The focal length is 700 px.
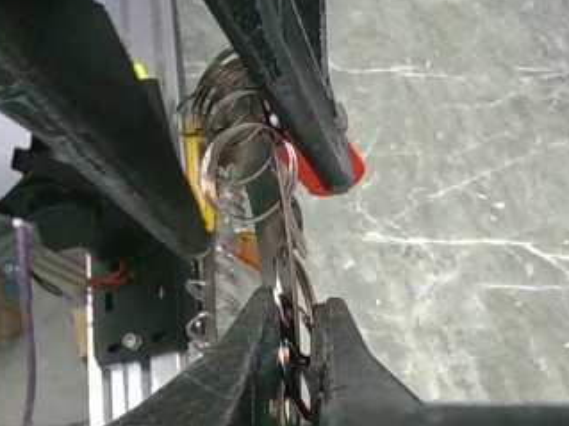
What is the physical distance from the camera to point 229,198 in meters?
0.17

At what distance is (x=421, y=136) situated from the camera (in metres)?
0.49

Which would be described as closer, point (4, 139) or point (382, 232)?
point (4, 139)

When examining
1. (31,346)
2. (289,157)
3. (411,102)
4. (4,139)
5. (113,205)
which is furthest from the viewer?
(31,346)

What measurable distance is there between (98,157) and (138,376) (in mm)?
367

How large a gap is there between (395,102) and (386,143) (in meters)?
0.03

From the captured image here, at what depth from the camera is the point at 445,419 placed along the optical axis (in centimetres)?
4.1

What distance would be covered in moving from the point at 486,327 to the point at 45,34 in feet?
1.13

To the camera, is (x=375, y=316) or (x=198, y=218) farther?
(x=375, y=316)

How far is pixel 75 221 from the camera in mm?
428

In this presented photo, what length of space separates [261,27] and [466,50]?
40.5 cm

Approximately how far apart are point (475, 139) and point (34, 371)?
1.210 ft

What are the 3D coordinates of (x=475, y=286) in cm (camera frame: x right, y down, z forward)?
(12.2, 4.7, 44.1)

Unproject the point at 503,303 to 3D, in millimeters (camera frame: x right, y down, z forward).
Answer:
(138, 57, 430)

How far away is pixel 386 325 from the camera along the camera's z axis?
0.45 meters

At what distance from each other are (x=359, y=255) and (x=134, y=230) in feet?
0.51

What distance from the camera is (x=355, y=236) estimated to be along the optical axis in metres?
0.48

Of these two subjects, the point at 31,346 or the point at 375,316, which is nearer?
the point at 375,316

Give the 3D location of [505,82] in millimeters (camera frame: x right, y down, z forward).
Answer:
(157, -92, 488)

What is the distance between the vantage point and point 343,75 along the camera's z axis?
0.54 metres

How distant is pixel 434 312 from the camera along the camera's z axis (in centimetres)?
44.3

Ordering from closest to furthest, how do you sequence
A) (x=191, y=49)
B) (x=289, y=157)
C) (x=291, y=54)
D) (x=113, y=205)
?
1. (x=291, y=54)
2. (x=289, y=157)
3. (x=113, y=205)
4. (x=191, y=49)

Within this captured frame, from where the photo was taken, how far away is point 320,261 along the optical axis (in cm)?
48.4
